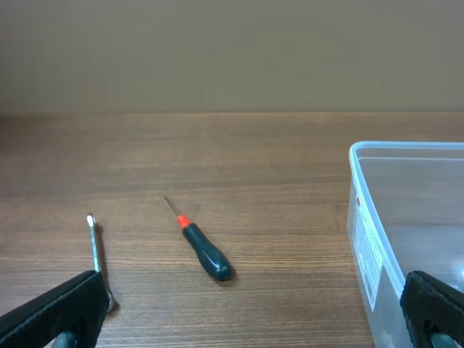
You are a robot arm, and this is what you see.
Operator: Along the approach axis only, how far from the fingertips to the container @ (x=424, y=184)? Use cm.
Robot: 20.9 cm
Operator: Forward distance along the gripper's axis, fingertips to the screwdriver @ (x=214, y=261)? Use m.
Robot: 0.156 m
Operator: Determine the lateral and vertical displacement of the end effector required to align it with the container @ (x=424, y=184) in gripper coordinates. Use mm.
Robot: 170 mm right and 75 mm down
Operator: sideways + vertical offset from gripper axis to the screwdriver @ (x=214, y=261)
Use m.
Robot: 0.039 m left and 0.129 m down
